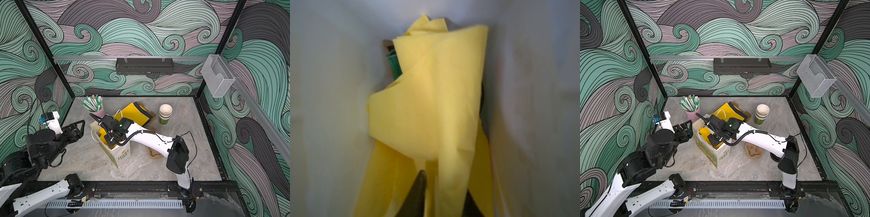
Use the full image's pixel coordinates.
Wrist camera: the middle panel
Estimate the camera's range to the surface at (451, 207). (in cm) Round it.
Roughly 7 cm

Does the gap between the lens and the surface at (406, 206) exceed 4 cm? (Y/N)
Y

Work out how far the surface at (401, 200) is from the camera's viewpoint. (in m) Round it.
Roughly 0.07 m

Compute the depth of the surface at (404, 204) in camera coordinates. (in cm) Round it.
Roughly 7 cm

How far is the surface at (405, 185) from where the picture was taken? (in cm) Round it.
Roughly 8 cm

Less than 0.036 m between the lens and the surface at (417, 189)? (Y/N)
N

